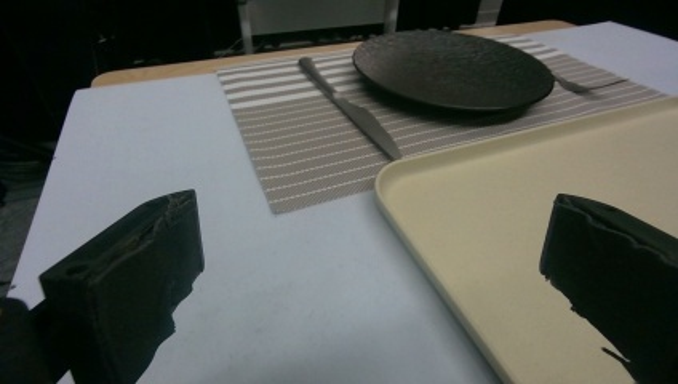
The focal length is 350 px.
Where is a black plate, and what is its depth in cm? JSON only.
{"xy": [464, 72], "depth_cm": 38.9}
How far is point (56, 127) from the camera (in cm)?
117.7
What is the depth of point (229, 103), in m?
0.340
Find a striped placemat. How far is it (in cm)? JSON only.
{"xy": [319, 162], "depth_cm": 27.1}
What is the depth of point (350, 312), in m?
0.178
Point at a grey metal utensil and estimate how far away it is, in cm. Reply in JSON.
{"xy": [363, 119], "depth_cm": 31.9}
